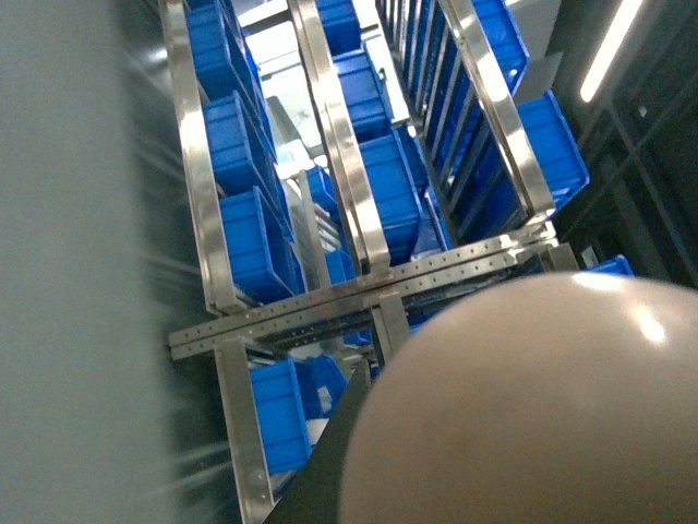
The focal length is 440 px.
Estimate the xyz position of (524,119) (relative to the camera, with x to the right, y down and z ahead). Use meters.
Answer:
(0.550, -0.522, 1.464)

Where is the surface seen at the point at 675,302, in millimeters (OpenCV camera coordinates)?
(49, 4, 68)

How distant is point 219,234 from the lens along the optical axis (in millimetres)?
1518

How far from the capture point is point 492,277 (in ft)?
4.863

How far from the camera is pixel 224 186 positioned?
168.4cm

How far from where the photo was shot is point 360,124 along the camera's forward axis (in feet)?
5.069

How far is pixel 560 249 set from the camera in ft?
4.268

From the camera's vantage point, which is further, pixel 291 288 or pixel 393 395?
pixel 291 288

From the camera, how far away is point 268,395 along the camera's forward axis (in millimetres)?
1411

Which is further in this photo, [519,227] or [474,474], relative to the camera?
[519,227]

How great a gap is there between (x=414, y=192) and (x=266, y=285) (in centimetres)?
62.5

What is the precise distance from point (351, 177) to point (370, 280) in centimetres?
35.3

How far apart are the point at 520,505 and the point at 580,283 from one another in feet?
0.118

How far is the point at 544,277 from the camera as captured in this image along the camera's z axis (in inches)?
2.99

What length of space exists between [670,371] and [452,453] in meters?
0.031

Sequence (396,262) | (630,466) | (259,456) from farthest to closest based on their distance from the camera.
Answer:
(396,262), (259,456), (630,466)

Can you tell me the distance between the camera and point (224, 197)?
168.3 cm

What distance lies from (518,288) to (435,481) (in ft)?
0.112

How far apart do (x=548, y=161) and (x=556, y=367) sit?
152.2cm

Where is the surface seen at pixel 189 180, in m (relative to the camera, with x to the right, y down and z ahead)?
(-0.606, -0.336, 1.557)

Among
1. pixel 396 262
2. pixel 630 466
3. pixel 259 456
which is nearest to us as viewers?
pixel 630 466

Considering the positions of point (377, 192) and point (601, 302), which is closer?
point (601, 302)

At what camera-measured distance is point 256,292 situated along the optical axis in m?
1.643
